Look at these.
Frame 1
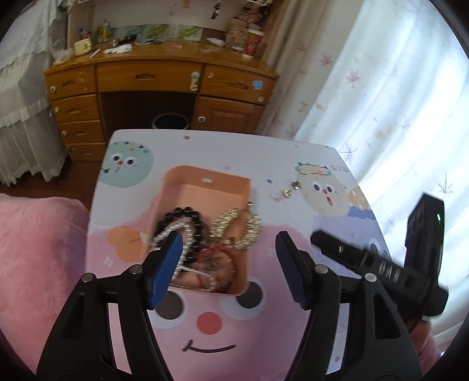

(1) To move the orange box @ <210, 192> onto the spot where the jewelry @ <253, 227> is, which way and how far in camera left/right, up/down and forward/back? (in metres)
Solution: 0.064 metres right, 0.043 metres down, 0.081 metres back
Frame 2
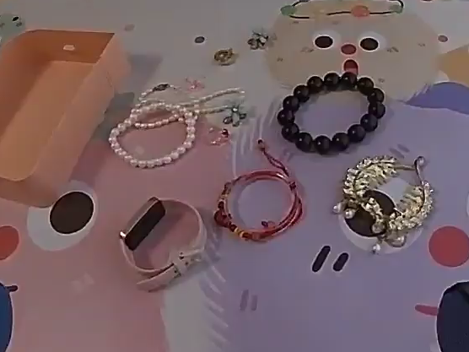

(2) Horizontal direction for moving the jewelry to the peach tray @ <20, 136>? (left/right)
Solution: left
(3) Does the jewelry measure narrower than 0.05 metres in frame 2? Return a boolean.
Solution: false
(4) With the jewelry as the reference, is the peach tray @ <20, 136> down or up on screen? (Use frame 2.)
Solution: down
